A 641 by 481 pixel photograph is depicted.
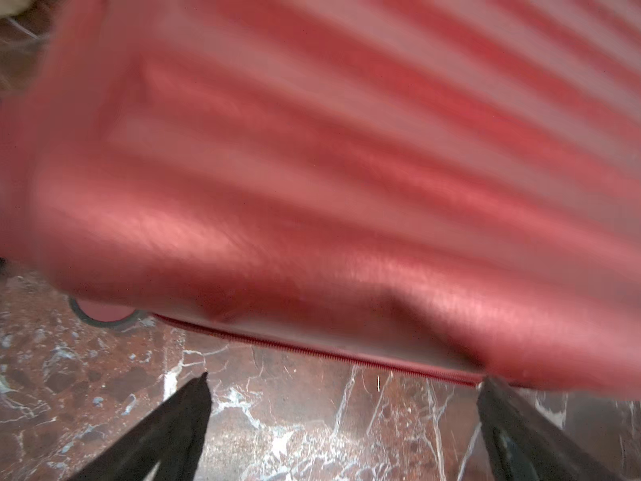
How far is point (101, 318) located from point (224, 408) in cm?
13.5

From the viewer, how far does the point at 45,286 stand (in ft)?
0.846

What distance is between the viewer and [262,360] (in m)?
0.287

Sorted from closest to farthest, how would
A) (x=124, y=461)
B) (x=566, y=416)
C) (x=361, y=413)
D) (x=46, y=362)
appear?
(x=124, y=461) → (x=46, y=362) → (x=361, y=413) → (x=566, y=416)

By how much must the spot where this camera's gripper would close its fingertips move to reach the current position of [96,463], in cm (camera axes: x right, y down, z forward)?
(-5.9, -0.2, -2.9)

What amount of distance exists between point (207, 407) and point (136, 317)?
21.2 cm

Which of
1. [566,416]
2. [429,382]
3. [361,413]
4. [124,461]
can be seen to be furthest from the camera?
[566,416]

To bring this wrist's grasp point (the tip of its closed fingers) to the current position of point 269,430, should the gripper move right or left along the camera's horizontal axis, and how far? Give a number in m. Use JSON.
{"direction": "left", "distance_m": 0.058}

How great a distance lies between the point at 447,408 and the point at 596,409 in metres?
0.286

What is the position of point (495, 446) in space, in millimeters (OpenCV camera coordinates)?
(55, 60, 80)

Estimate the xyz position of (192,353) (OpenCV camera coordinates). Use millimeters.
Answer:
(-122, 102, 273)

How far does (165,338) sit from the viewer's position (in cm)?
27.0

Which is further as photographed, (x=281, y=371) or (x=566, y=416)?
(x=566, y=416)

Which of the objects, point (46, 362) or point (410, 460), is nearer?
point (46, 362)

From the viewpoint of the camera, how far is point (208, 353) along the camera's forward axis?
10.88 inches

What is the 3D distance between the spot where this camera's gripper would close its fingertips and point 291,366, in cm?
21.5

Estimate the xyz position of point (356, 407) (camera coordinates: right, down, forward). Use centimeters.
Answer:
(4.2, 17.6, 30.1)

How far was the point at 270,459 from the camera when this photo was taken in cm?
27.1

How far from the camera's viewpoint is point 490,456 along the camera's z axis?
8.4 cm

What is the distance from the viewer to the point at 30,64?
0.289 meters

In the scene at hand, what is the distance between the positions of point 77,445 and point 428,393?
345mm

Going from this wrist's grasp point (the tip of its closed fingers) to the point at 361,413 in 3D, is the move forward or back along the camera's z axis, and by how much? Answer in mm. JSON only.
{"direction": "forward", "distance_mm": 205}

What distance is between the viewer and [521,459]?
7.3 cm

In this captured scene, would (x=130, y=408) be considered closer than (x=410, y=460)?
Yes

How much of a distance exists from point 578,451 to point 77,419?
33.6cm

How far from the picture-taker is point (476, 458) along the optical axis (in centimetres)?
32.3

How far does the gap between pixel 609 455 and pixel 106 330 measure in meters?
0.690
